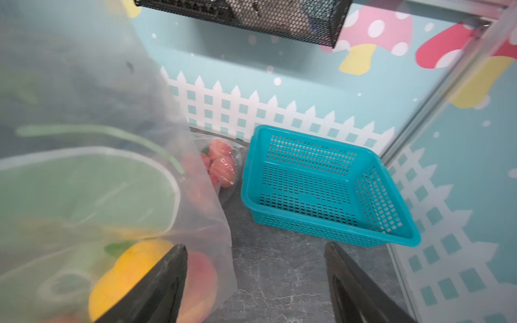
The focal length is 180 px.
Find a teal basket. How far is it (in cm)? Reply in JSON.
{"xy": [320, 189], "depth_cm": 53.1}
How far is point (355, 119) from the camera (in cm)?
56.0
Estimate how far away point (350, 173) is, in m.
0.56
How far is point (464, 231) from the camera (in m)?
0.35
